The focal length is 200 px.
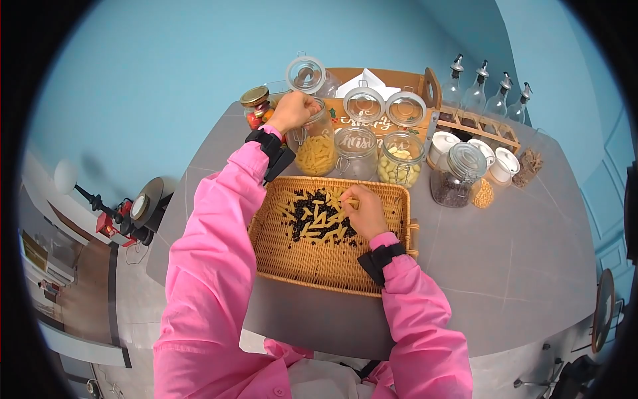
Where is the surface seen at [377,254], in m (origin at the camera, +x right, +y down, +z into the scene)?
(0.080, 0.072, 0.346)

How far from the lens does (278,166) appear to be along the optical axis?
13.35 inches

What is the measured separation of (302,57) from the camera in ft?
1.181

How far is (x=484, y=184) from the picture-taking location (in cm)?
43.8

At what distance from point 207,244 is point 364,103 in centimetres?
41.6

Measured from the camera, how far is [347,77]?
1.739 ft

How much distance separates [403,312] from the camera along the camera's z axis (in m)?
0.272

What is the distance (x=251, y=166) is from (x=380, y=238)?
0.238m

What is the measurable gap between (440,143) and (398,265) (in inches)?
14.01

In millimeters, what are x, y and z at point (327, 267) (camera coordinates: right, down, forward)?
(-9, 118, 429)

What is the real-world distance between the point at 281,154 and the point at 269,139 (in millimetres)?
50

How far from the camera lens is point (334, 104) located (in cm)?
44.5

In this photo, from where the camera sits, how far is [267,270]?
0.436 meters

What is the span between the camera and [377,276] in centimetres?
36.2

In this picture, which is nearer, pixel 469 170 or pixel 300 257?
pixel 469 170

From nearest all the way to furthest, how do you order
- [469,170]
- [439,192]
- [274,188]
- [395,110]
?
[469,170]
[395,110]
[439,192]
[274,188]

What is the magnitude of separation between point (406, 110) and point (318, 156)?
0.241 metres

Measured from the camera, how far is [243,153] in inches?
10.67

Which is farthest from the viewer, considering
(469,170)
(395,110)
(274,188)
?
(274,188)

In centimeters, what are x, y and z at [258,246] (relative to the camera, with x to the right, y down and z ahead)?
(-17.7, 8.2, 46.8)

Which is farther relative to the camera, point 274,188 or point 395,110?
point 274,188

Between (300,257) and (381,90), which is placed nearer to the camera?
(300,257)

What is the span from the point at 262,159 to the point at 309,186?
0.769 feet
